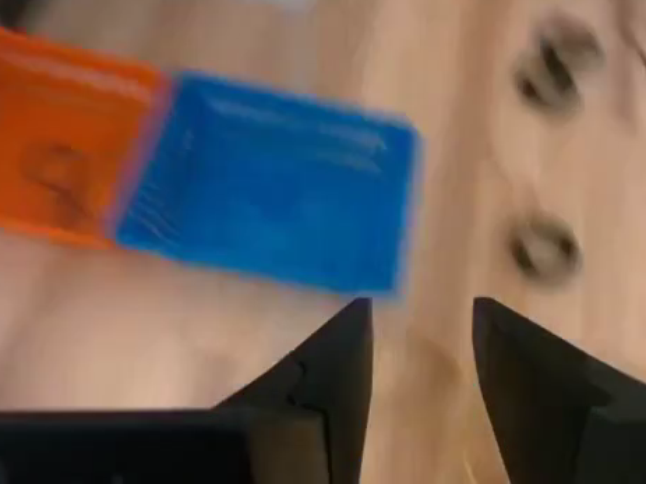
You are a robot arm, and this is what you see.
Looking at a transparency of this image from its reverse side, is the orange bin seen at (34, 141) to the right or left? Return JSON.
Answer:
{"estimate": "right"}
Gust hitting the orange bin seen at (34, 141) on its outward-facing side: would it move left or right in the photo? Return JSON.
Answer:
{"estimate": "right"}
